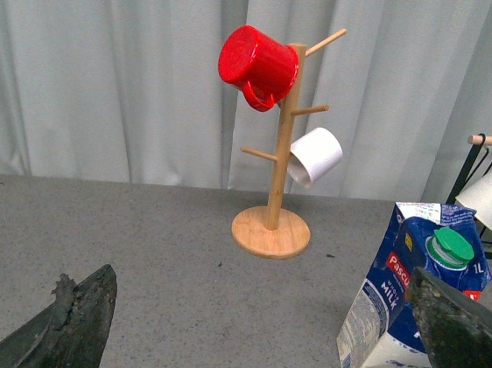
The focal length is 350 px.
If a camera's view just spans the cup, would the green cap located at (450,248) at that same distance fit inside it too?
=> Yes
If this photo were printed on thin paper and viewed from the front, which side would the green cap located at (450,248) be on, right or left?
=> Right
In image pixels, stepping by dx = x of the green cap located at (450,248) minus x of the cup moves you which way, left or right?
=> Right
In 'the red mug is ___ the camera than the wooden mug tree', which phrase, closer to or farther from, would make the sentence right?
=> Closer to
If the red mug and the green cap located at (450,248) were slid sideways until both sat on one line of sight from the camera, which would block the view of the other, the red mug or the green cap located at (450,248)?
=> The green cap
If this scene were split into depth-ordered layers for compositing, would the layer for the cup sit below the layer for the green cap located at (450,248)?
=> Yes
